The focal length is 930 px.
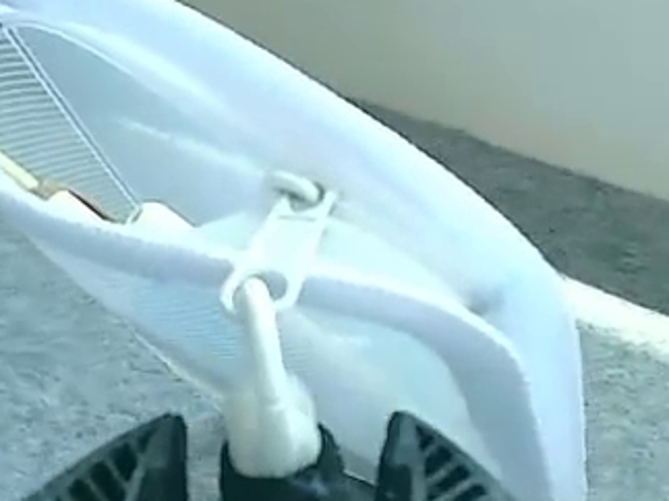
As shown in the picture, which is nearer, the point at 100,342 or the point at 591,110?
the point at 100,342

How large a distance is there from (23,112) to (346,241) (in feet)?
0.254

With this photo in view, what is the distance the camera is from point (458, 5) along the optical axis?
0.519 metres

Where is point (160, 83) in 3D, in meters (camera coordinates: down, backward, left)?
(-0.027, -0.149, 0.028)

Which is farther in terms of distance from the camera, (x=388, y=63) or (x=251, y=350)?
(x=388, y=63)

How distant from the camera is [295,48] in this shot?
0.608 meters

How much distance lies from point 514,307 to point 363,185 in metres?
0.027

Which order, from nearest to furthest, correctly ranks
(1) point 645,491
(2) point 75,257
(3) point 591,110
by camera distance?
(2) point 75,257, (1) point 645,491, (3) point 591,110

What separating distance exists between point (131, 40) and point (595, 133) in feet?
1.274

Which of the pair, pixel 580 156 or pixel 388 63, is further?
pixel 388 63

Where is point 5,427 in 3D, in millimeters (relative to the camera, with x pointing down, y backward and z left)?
(63, -325, 118)

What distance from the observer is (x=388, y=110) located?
1.875 ft

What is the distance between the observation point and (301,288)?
0.126 m

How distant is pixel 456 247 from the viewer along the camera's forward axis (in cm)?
12.8

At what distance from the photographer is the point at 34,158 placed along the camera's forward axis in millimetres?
179

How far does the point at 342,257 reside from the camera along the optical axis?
132 mm

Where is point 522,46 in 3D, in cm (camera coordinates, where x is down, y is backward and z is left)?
(-10.8, -50.5, -9.9)

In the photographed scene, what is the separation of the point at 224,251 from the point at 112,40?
0.155ft

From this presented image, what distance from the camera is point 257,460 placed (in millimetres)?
118

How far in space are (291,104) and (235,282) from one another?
0.029 meters

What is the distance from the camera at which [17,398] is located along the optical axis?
337 millimetres

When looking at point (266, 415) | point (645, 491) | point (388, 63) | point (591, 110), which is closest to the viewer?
point (266, 415)

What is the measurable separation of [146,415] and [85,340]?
0.173 feet
